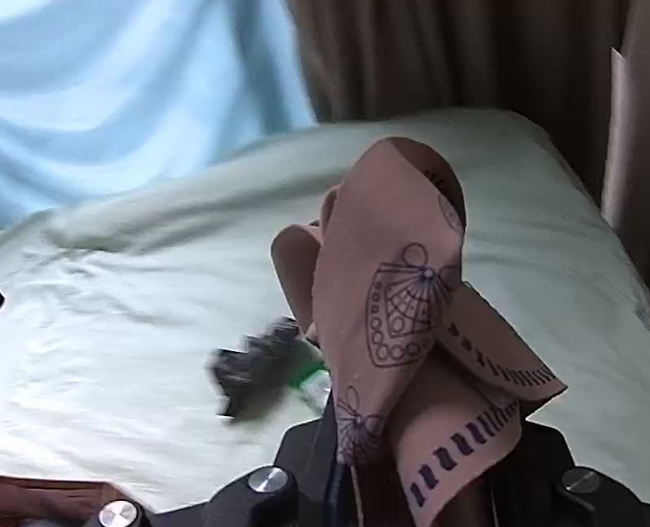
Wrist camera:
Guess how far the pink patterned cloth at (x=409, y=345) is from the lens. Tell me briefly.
Depth: 7.8 cm.

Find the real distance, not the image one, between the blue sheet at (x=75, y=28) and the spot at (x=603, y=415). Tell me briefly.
About 111.7 cm.

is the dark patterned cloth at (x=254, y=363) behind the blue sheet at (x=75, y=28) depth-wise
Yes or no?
No.

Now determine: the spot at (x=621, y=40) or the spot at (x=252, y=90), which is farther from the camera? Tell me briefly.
That's the spot at (x=252, y=90).

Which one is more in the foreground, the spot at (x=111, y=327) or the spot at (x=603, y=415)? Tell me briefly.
It's the spot at (x=603, y=415).

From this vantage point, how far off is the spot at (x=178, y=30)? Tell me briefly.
90.0 cm from the camera.

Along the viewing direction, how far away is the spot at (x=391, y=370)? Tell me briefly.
8.0 cm.

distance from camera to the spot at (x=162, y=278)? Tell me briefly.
68.4 cm or so.

